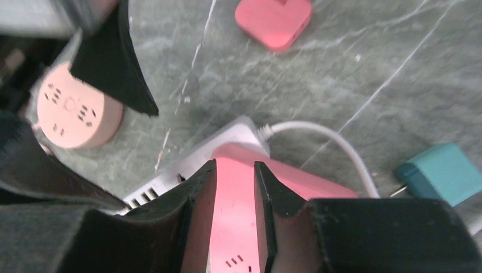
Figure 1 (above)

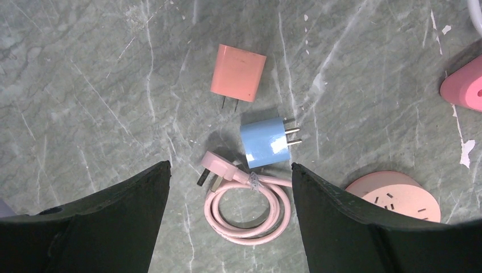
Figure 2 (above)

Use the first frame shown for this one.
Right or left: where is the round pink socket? left
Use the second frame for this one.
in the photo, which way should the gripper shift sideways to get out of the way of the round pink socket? left
